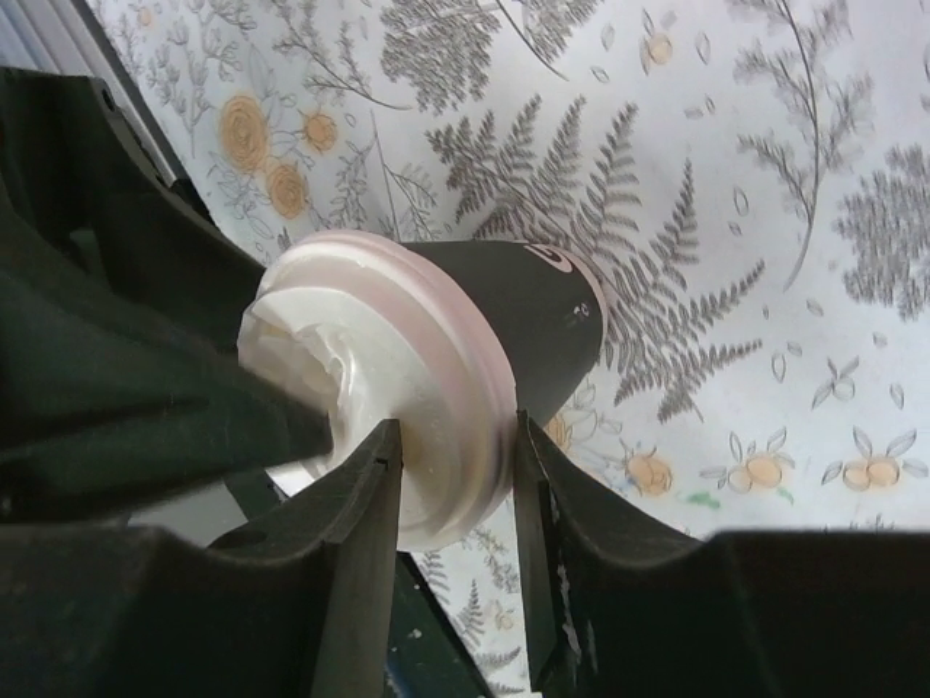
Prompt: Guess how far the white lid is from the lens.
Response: Somewhere near 13.0 centimetres.

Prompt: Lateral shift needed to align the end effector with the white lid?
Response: 1.1 centimetres to the left or so.

